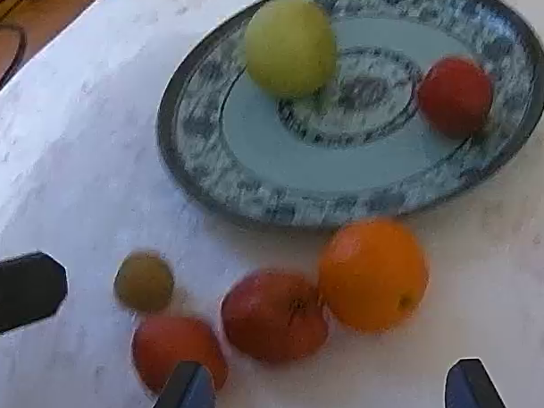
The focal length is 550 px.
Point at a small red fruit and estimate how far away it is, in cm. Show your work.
Pixel: (457, 91)
Opposite edges: (429, 69), (483, 123)
Apparent size = sqrt((483 - 429)**2 + (123 - 69)**2) = 76 px
True size ~ 3.0 cm
Distance = focal length * true size / apparent size = 550 * 3.0 / 76 = 21.7 cm
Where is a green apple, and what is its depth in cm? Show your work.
Pixel: (288, 39)
Opposite edges: (245, 53), (335, 39)
Apparent size = sqrt((335 - 245)**2 + (53 - 39)**2) = 91 px
True size ~ 4.1 cm
Distance = focal length * true size / apparent size = 550 * 4.1 / 91 = 24.8 cm
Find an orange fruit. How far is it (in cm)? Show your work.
Pixel: (373, 273)
Opposite edges: (347, 225), (397, 325)
Apparent size = sqrt((397 - 347)**2 + (325 - 225)**2) = 112 px
True size ~ 3.4 cm
Distance = focal length * true size / apparent size = 550 * 3.4 / 112 = 16.7 cm
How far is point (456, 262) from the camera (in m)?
0.190
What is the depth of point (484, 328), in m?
0.173
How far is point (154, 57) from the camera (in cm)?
31.3
